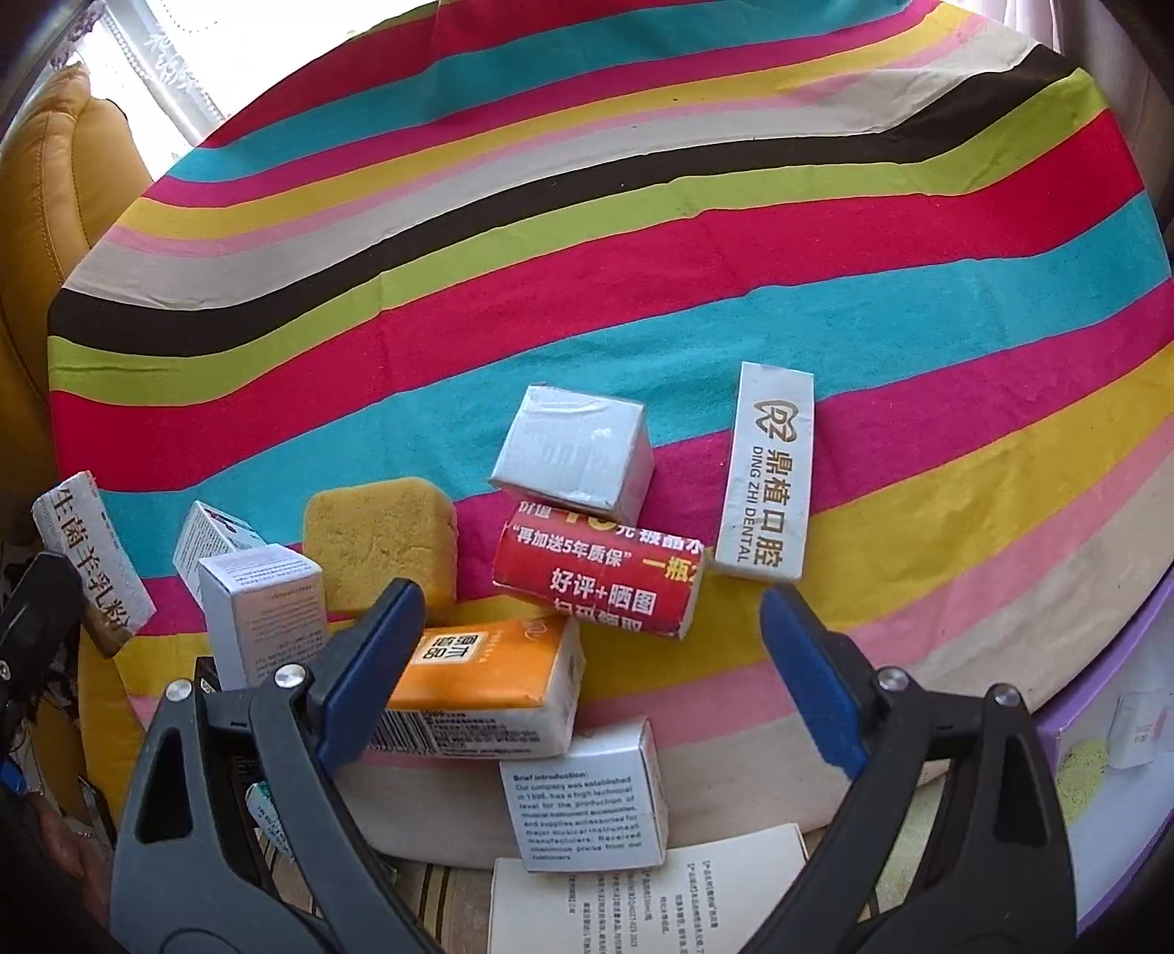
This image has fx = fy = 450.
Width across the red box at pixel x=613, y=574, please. 2.7 cm
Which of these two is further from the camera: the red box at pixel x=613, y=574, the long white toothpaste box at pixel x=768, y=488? the long white toothpaste box
